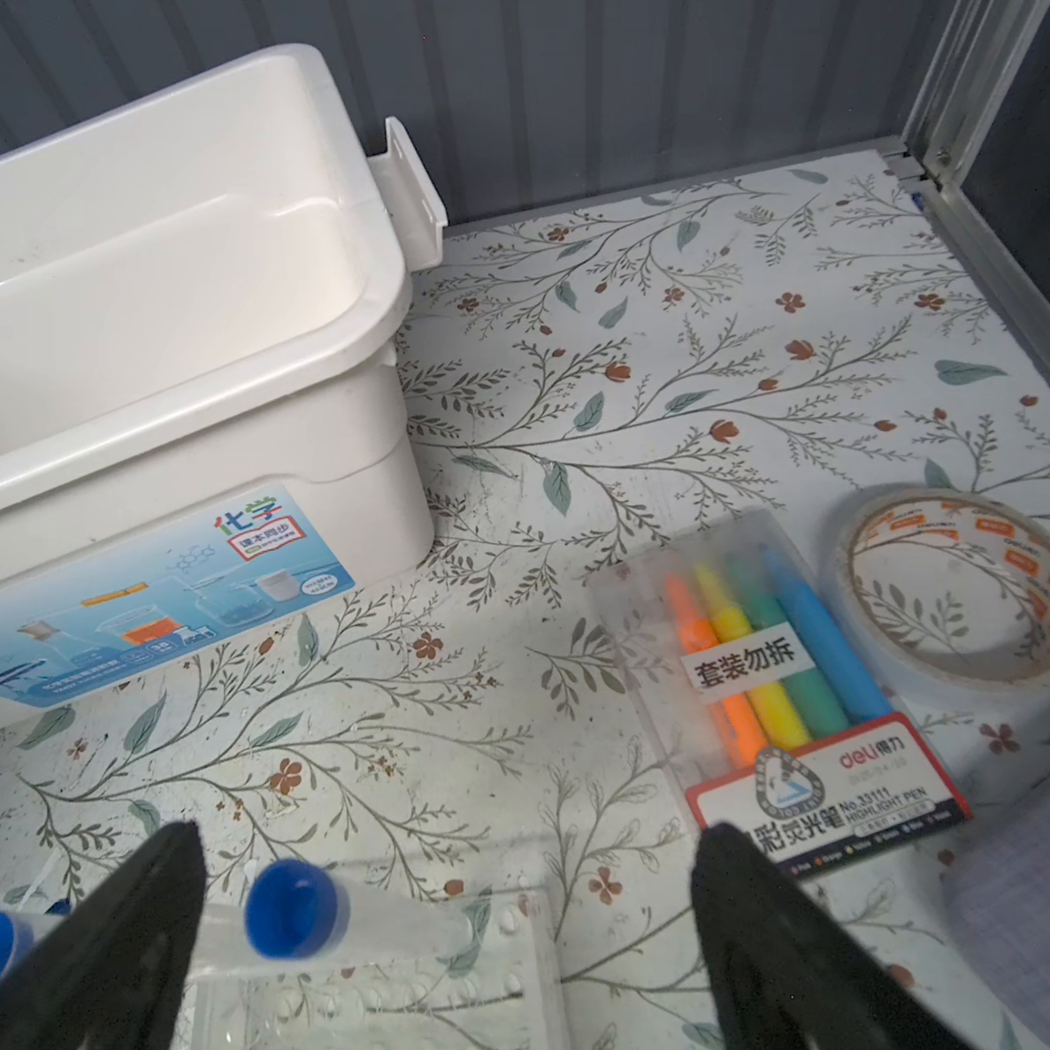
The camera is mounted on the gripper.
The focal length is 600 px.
If the tape roll were pushed directly away from the centre of the photo, which way would it move in the image, right or left?
right
With col = 1 - int(2 * x / width), which index would the tape roll get, column 0 or column 1?
column 0
